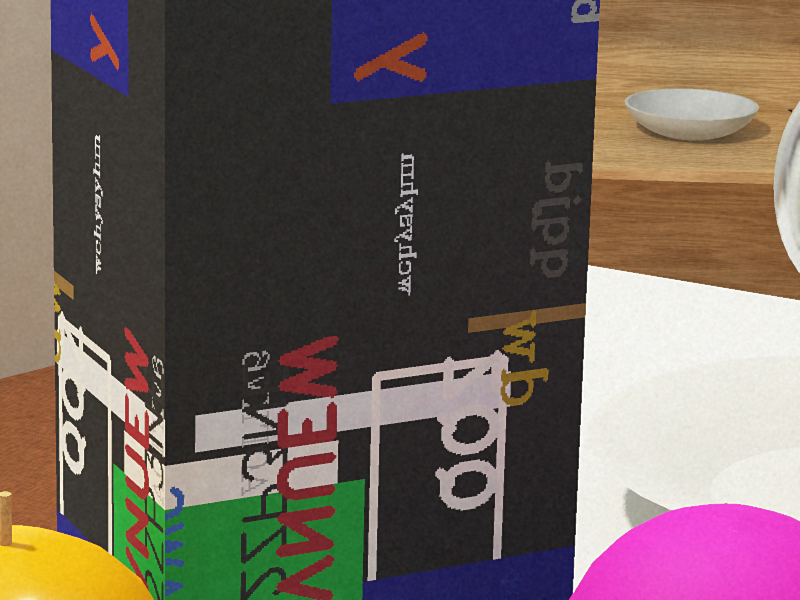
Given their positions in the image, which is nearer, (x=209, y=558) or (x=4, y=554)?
(x=4, y=554)

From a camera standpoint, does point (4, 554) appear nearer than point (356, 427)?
Yes

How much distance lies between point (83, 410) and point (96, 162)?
57mm

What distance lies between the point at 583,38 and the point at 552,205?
0.115 ft

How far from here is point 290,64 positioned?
565 millimetres

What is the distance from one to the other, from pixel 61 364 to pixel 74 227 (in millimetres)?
34

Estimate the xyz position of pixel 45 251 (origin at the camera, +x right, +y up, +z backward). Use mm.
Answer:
(-425, 58, -3503)

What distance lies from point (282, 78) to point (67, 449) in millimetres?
111

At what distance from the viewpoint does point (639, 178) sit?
2.409 m

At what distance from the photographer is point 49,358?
3547mm

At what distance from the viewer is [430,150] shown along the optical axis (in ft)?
1.918

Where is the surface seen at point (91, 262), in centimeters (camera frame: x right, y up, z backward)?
(-6.4, 0.8, -60.3)

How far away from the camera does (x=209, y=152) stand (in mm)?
563

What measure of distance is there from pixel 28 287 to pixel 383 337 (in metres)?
2.940

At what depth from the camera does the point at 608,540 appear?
28.69 inches

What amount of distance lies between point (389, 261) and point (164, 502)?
0.066 metres

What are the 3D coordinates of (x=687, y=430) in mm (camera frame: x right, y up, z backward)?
(76, -35, -774)

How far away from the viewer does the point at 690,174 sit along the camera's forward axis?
2.406 meters

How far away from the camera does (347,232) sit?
58.1 cm

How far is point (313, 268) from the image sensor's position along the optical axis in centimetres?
58.0
